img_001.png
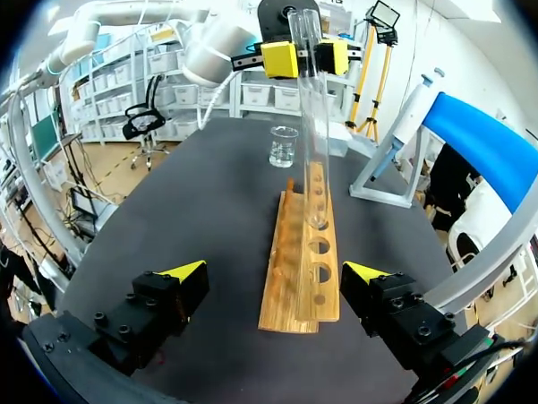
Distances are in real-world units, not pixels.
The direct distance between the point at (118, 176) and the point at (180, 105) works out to 1.07m.
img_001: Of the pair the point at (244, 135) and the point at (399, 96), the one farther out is the point at (399, 96).
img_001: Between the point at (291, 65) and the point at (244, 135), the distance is 0.51m.
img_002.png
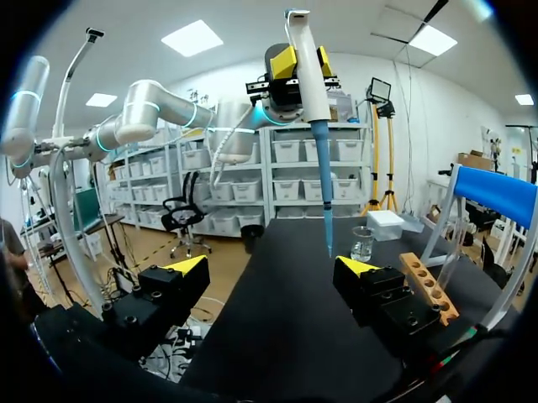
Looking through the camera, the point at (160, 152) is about 2.54m away.
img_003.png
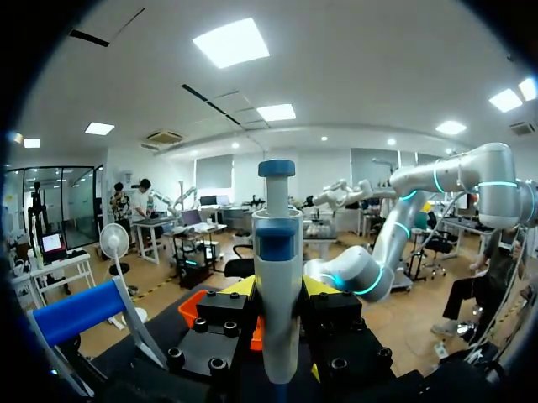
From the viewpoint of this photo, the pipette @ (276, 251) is 0.08m away.
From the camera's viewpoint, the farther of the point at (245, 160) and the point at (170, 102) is the point at (245, 160).
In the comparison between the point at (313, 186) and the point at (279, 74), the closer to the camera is the point at (279, 74).
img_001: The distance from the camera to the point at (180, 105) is 1.76m.
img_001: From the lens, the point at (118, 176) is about 1.59m away.
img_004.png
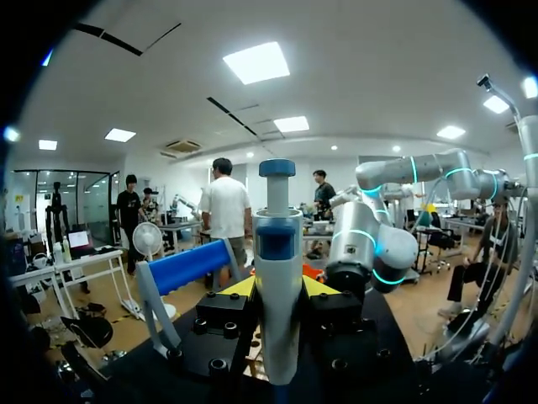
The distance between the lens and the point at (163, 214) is 4.38m.
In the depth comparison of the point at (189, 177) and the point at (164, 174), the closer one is the point at (164, 174).
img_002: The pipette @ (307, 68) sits 0.13m from the camera.
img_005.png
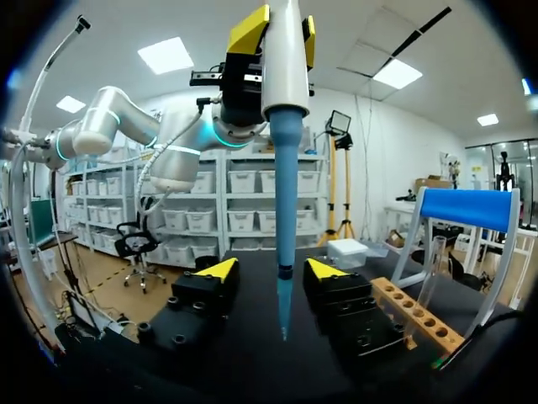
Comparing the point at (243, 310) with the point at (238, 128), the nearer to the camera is the point at (238, 128).
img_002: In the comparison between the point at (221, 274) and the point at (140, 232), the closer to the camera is the point at (221, 274).
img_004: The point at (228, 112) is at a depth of 2.56m.
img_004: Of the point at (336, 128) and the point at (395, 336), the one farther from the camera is the point at (336, 128).
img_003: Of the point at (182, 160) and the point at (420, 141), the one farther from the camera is the point at (182, 160).
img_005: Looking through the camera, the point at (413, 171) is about 2.54m away.
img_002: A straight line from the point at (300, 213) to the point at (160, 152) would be 2.48m long.
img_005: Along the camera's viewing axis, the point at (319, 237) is 2.21m out.
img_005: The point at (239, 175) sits 1.82m from the camera.
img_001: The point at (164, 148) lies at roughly 2.03m from the camera.
